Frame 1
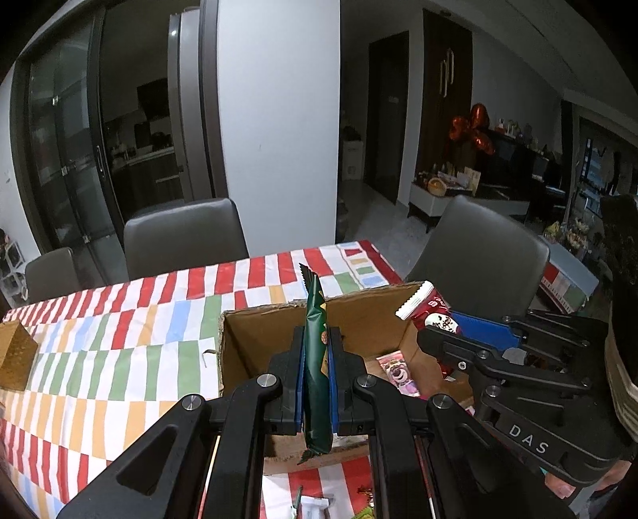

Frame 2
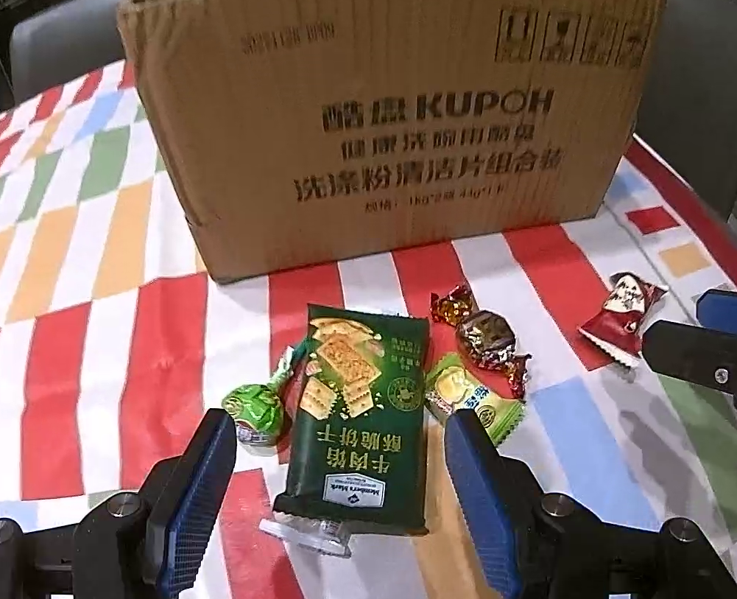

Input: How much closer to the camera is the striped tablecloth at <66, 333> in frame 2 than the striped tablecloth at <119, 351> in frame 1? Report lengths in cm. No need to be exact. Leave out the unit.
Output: 12
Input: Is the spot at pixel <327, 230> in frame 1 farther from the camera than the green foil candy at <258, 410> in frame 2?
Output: yes
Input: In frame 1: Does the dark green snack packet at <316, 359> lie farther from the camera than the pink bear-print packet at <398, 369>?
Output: no
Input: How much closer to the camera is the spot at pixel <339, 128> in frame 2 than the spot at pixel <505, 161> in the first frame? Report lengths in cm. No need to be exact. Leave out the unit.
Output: 193
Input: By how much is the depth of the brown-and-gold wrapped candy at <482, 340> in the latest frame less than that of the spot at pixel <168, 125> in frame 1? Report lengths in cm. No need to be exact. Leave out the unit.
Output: 223
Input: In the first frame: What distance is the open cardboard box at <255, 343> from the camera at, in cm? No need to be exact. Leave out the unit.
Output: 26
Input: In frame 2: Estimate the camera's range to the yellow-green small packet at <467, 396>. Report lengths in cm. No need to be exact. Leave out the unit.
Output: 17
